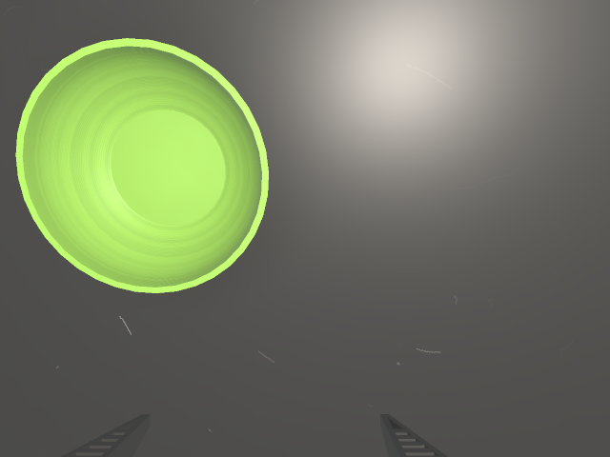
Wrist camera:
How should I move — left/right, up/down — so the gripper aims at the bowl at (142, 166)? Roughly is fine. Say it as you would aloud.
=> left: seventy-one millimetres, up: one hundred two millimetres
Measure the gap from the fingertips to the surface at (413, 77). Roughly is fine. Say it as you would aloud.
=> one hundred seventy-two millimetres
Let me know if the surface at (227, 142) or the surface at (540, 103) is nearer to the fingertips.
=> the surface at (227, 142)
